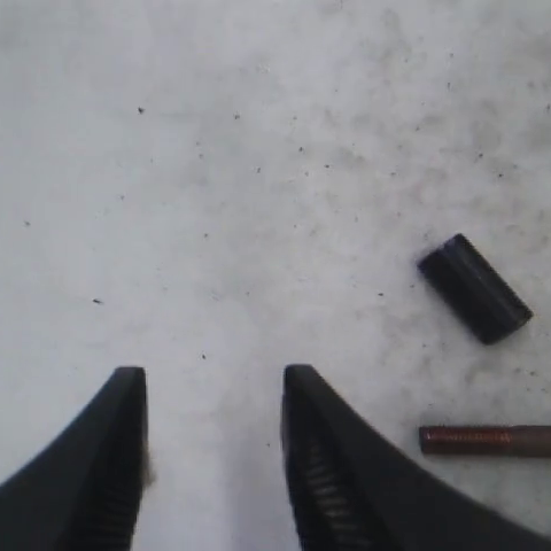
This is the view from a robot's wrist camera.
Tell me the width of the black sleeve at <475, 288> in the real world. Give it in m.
approx. 0.018 metres
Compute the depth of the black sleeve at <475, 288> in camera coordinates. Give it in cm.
approx. 17.6 centimetres
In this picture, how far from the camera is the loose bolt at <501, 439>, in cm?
approx. 17.7 centimetres
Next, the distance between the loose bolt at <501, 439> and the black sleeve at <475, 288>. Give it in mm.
approx. 48 millimetres
